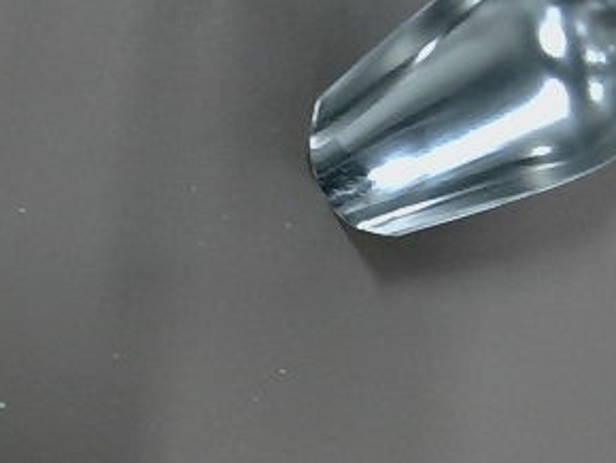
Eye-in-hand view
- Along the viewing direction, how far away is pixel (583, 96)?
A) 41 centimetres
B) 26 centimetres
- A) 41 centimetres
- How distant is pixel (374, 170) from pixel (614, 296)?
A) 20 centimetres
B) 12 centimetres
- B) 12 centimetres
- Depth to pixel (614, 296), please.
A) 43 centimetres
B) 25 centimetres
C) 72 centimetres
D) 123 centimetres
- A) 43 centimetres
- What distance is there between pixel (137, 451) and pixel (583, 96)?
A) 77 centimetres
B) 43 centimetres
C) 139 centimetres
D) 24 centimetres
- D) 24 centimetres
